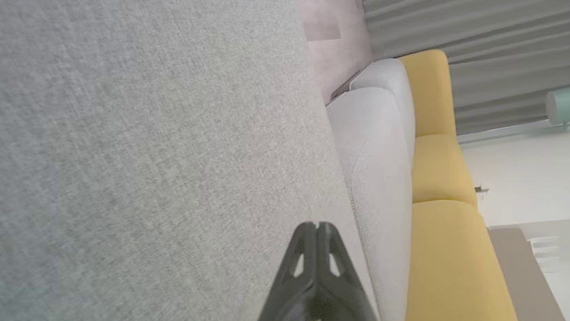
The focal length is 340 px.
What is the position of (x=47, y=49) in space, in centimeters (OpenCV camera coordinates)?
(-8.3, -3.9, 12.9)

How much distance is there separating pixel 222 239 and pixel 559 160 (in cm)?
294.8

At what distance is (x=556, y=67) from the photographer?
3.015m

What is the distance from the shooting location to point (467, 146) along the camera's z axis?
3.113m

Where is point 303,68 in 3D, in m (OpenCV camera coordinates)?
(0.020, -0.095, 0.371)

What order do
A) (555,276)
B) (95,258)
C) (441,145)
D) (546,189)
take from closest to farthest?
1. (95,258)
2. (555,276)
3. (546,189)
4. (441,145)

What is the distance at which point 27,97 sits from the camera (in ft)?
0.395

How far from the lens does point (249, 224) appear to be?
21.0 centimetres

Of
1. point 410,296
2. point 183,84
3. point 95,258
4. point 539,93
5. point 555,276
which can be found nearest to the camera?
point 95,258

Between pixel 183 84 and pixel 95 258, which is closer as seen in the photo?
pixel 95 258

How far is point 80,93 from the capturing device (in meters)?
0.136

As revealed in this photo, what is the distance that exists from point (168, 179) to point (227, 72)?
90mm

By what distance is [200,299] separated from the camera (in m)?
0.163

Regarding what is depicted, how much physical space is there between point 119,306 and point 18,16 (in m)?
0.107

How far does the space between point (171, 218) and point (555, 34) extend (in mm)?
3906

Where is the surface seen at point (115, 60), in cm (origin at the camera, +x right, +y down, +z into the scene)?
(-7.0, -4.1, 15.3)

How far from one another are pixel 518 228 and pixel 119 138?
6.836ft

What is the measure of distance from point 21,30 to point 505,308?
47.30 inches

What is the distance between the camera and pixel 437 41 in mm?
3308

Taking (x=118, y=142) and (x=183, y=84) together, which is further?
(x=183, y=84)

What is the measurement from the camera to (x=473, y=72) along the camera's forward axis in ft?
10.770

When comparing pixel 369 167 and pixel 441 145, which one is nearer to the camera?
pixel 369 167

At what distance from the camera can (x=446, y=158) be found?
211.3cm
